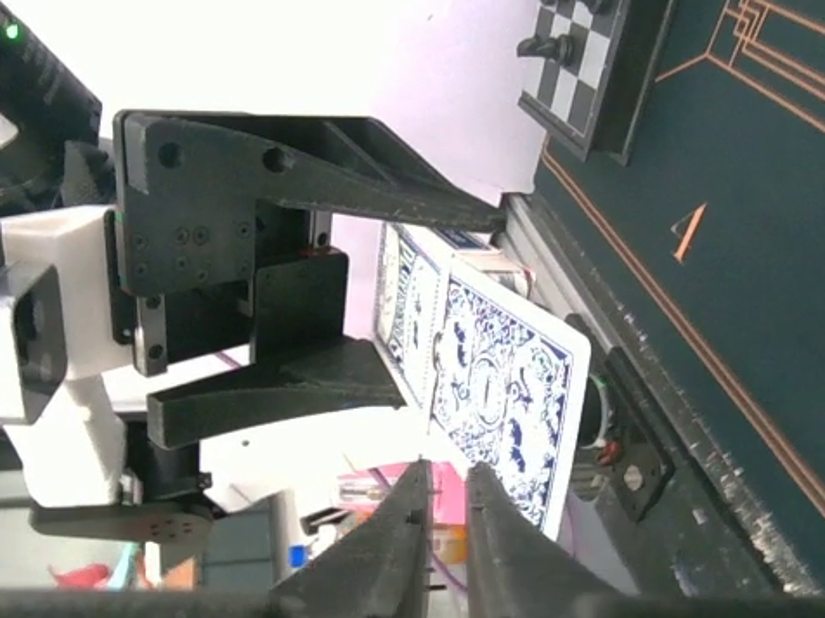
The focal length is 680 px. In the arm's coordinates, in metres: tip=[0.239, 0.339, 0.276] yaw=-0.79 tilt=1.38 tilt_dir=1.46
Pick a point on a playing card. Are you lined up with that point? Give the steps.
Playing card: pixel (510, 360)
Going straight down, the gripper lands at: (568, 470)
Error right in the picture ≈ -0.026 m
Error up in the picture ≈ 0.026 m
Picture right, in the arm's axes = (cos(yaw), sin(yaw)) = (cos(-0.79), sin(-0.79)) = (0.704, -0.710)
Picture up, in the arm's axes = (-sin(yaw), cos(yaw)) = (0.710, 0.704)
Move = error right × picture right + error up × picture up = -0.026 × (0.704, -0.710) + 0.026 × (0.710, 0.704) = (0.000, 0.037) m
Target = tip + move = (0.239, 0.339) + (0.000, 0.037) = (0.239, 0.376) m
Length of the move = √(0.000² + 0.037²) = 0.037 m
Lined up (within 0.02 m)? 0.037 ≥ 0.02, so no
